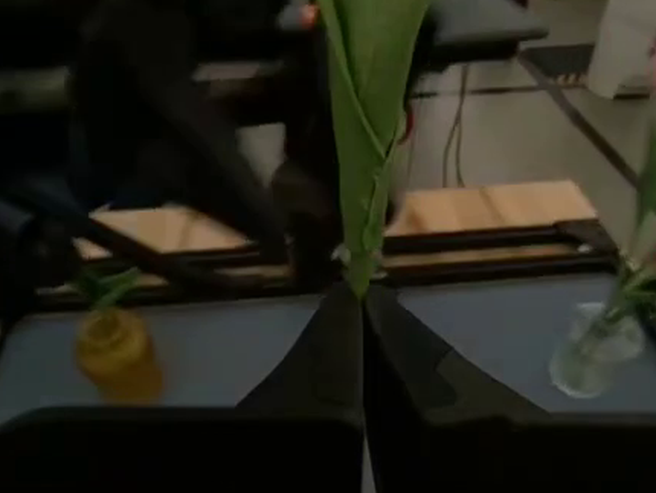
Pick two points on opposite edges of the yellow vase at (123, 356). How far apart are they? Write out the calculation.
Actual span ≈ 6.9 cm
Opposite edges: (77, 356), (153, 356)
Apparent span = 153 − 77 = 76 px
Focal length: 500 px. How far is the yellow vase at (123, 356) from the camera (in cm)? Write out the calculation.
Distance from the camera = focal length × actual span / apparent span = 500 × 6.9 / 76 = 45.4 cm
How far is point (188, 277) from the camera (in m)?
0.583
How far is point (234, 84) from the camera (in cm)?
18.6
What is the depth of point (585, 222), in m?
0.652
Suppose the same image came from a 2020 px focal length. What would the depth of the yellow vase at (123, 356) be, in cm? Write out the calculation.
Distance from the camera = focal length × actual span / apparent span = 2020 × 6.9 / 76 = 183.4 cm
